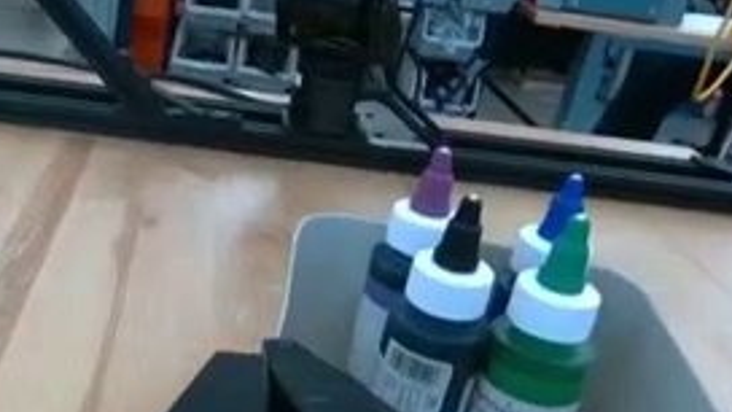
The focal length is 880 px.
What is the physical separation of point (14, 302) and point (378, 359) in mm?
195

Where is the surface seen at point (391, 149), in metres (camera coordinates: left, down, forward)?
(-0.016, -0.043, 0.698)

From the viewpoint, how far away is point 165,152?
0.644 m

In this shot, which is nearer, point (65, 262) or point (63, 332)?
point (63, 332)

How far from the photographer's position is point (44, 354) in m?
0.373

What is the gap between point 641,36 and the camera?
2.413 meters

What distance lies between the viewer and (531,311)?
12.00 inches

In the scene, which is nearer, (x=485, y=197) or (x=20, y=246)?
(x=20, y=246)

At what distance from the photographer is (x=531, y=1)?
2.331 m

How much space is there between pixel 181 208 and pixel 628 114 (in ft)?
7.093

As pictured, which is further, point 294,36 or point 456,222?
point 294,36

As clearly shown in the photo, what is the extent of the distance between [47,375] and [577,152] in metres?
0.531

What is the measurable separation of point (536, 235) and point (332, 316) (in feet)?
0.297

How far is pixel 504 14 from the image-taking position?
230.8 centimetres

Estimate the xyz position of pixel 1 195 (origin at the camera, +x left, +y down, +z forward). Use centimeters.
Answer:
(22.7, -0.7, 51.6)

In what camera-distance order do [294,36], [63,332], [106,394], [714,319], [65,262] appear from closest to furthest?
[106,394] → [63,332] → [65,262] → [714,319] → [294,36]

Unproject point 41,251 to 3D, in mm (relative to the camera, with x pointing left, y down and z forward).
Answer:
(179, 25, 461)

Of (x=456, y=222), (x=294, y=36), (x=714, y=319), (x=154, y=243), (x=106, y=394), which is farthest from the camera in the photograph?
(x=294, y=36)

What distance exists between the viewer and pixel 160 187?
0.581 meters

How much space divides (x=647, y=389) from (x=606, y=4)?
6.881ft

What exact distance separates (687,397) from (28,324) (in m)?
0.273

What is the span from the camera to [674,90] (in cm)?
248.2

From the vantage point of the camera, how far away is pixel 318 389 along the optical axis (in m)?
0.090
